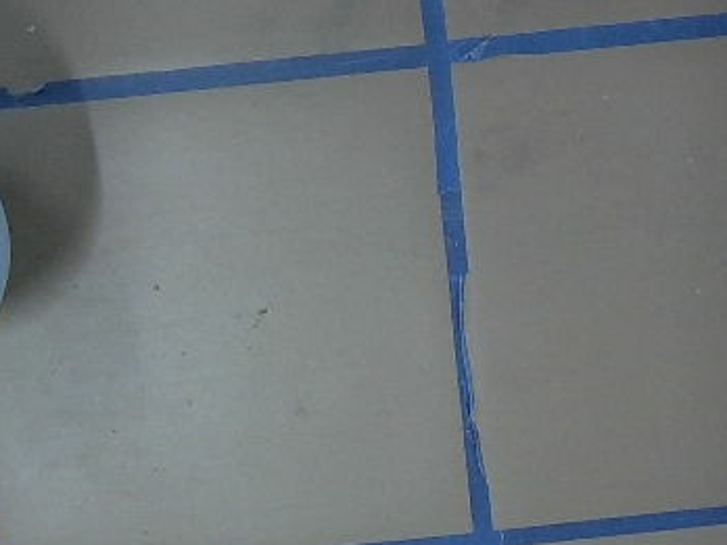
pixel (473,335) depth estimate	45.8 cm
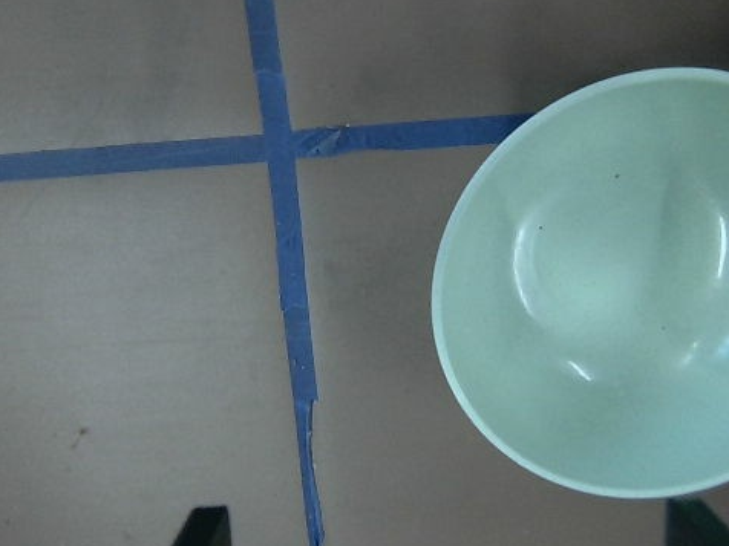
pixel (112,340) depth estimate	28.4 cm
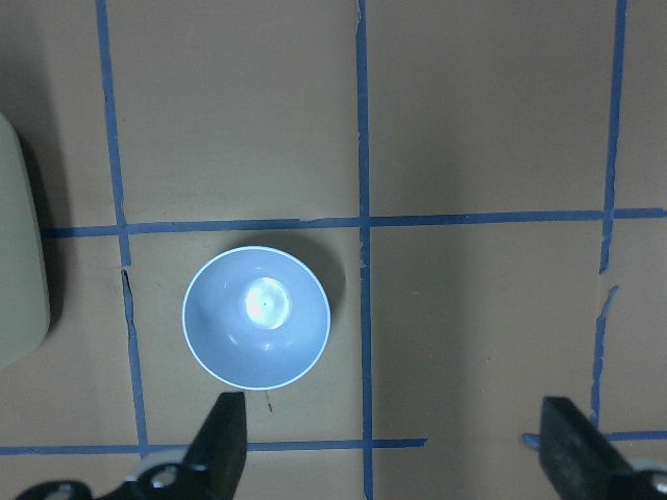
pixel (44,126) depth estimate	46.7 cm
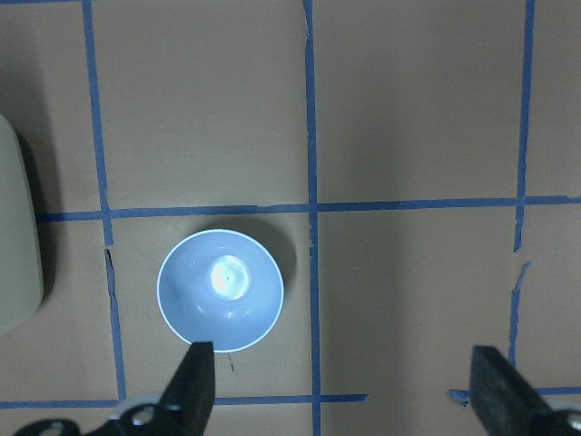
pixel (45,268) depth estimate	50.8 cm
